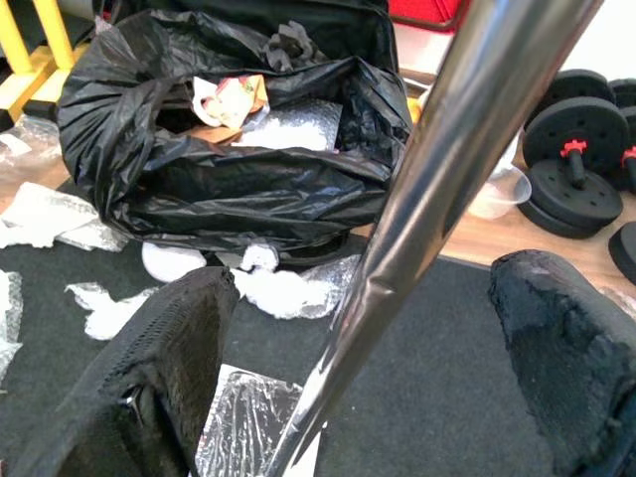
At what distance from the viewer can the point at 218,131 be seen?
0.690m

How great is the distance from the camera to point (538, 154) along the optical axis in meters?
0.975

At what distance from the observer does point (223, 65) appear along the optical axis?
754 mm

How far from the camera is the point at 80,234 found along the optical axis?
2.119ft

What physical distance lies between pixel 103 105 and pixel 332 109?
38.0cm

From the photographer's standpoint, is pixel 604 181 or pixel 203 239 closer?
pixel 203 239

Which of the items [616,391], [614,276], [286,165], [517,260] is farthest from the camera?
[614,276]

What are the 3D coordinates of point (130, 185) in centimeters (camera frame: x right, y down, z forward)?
(-25.8, -6.8, 55.5)

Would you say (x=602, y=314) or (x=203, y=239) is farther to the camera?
(x=203, y=239)

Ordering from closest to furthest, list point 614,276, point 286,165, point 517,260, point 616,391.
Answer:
point 616,391 < point 517,260 < point 286,165 < point 614,276

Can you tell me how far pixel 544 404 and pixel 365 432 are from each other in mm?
515

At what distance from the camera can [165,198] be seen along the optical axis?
59.0 cm

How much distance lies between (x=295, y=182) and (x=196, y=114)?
23.3cm

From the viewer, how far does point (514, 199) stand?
89.4 centimetres

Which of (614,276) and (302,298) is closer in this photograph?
(302,298)

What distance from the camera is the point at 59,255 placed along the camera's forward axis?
628mm

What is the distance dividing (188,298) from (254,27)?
0.788 metres

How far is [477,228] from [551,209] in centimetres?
16.6

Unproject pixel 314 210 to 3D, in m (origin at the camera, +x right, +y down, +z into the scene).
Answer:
(-0.006, -0.036, 0.593)

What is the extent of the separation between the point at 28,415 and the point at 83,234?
27.4 cm

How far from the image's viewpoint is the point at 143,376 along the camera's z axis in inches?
2.41

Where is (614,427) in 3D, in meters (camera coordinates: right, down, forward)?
(0.046, 0.030, 0.062)

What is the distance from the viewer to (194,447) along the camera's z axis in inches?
2.92
